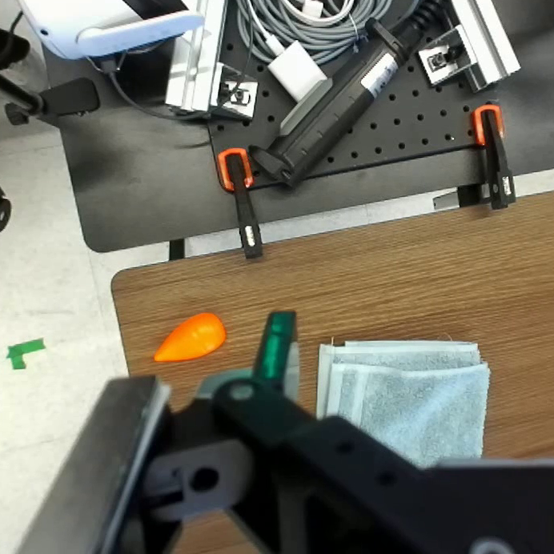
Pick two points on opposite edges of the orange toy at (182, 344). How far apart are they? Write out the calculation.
Real size ≈ 7.7 cm
Endpoints: (153, 359), (223, 324)
Apparent size = √((223 - 153)² + (359 - 324)²) = 78 px
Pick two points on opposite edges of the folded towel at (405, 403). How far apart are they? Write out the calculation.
Real size ≈ 18.7 cm
Endpoints: (316, 403), (486, 403)
Apparent size = 486 - 316 = 170 px
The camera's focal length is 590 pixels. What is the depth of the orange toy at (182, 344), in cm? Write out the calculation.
Depth = focal length · real size / apparent size = 590 · 7.7 / 78 = 58.2 cm
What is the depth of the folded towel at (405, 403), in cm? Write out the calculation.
Depth = focal length · real size / apparent size = 590 · 18.7 / 170 = 64.9 cm
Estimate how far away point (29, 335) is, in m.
1.31
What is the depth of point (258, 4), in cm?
58.7
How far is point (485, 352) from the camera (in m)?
0.65
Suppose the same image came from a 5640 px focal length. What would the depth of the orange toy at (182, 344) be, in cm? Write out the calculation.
Depth = focal length · real size / apparent size = 5640 · 7.7 / 78 = 556.8 cm
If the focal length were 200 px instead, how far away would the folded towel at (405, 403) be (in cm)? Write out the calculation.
Depth = focal length · real size / apparent size = 200 · 18.7 / 170 = 22.0 cm
